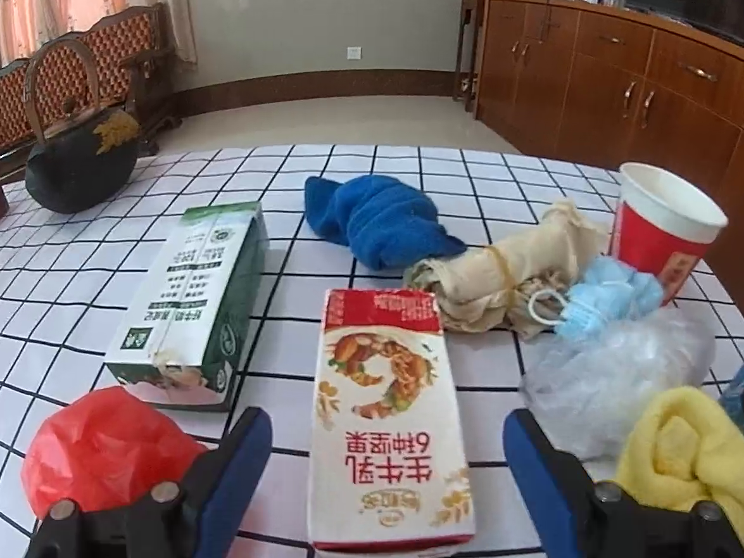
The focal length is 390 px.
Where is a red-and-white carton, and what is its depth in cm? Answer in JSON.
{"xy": [389, 414], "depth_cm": 12.9}
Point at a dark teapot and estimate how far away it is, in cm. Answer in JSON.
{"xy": [78, 167], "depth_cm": 26.8}
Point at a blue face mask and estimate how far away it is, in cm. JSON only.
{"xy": [610, 294], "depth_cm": 16.7}
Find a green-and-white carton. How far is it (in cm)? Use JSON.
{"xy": [192, 300], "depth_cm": 16.5}
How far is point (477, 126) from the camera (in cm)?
185.6
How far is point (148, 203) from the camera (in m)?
0.312
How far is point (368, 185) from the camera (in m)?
0.229
